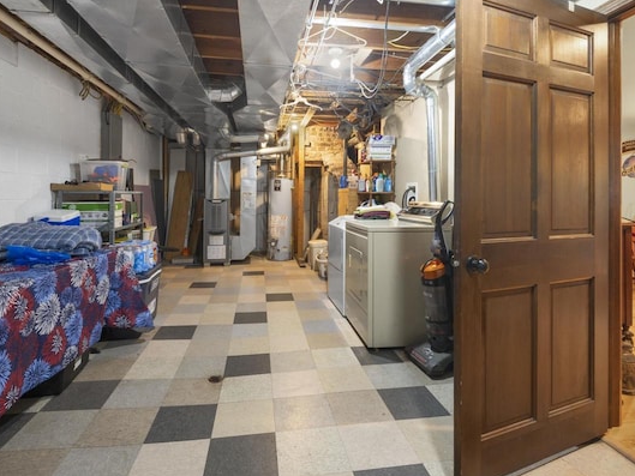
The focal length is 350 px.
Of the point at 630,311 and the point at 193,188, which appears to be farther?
the point at 193,188

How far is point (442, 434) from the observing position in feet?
5.76

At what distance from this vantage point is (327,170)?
7.08m

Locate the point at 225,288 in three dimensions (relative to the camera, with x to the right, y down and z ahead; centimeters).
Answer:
(-123, 66, 463)

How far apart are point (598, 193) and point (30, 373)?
2793 millimetres

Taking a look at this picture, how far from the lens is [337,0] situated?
2.25 m

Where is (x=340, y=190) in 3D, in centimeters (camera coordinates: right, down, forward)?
(35, -76, 558)

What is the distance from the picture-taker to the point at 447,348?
2.40m

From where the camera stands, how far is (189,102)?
3.82 m

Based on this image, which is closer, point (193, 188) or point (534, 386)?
point (534, 386)

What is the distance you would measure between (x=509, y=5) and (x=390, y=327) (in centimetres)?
208

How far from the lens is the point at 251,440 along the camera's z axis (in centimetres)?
168

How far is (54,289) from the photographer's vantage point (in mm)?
1832

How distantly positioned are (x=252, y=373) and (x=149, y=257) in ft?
4.77

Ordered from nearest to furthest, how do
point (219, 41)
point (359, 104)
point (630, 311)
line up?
point (630, 311)
point (219, 41)
point (359, 104)

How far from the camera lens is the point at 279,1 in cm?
199

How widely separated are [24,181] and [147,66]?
133 centimetres

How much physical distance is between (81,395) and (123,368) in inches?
13.4

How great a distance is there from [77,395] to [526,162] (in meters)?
2.63

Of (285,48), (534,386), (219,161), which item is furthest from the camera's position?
(219,161)

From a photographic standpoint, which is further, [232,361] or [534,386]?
[232,361]

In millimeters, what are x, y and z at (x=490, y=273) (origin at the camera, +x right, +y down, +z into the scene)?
(681, 142, 1412)

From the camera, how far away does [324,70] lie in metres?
3.94
